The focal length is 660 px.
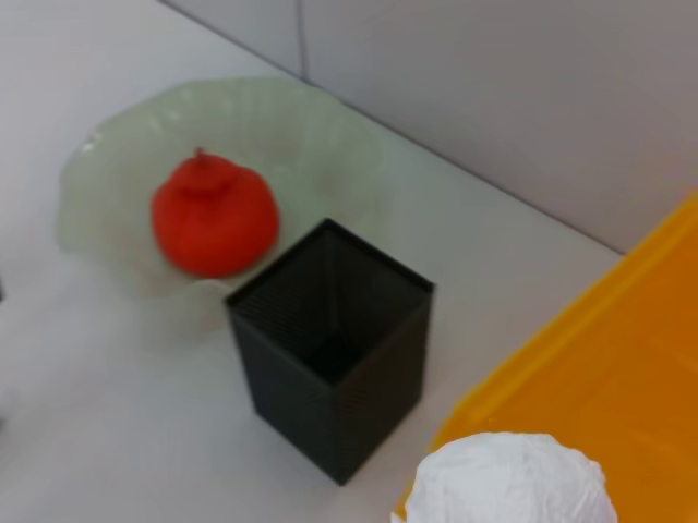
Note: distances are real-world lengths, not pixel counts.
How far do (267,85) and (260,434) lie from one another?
26.8cm

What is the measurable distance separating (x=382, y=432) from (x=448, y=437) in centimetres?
10.5

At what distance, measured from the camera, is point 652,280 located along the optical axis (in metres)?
0.314

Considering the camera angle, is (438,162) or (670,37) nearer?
(670,37)

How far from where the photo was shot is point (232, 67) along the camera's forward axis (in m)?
0.616

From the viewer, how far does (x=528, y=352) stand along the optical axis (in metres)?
0.271

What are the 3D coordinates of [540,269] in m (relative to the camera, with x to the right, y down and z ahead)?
(0.125, 0.004, 0.452)

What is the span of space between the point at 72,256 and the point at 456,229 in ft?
0.901

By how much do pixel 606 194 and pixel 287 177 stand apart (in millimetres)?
230

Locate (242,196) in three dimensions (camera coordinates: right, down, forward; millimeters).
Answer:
(-74, -43, 431)

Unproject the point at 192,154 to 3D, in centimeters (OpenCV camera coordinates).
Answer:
(-12.6, -8.4, 50.9)

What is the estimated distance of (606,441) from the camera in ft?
1.212

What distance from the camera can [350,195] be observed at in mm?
470

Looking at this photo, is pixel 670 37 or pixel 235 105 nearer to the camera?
pixel 670 37

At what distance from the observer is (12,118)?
579 millimetres

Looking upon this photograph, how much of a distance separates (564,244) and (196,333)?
258 mm

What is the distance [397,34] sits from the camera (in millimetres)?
482

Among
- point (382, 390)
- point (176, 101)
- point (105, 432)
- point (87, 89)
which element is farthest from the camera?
point (87, 89)

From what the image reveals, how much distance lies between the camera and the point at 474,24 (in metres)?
0.430

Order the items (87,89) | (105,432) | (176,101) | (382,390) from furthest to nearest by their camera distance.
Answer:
(87,89) → (176,101) → (105,432) → (382,390)

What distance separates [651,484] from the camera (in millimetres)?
354

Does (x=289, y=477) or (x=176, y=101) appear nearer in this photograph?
(x=289, y=477)

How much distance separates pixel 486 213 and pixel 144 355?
0.258 m
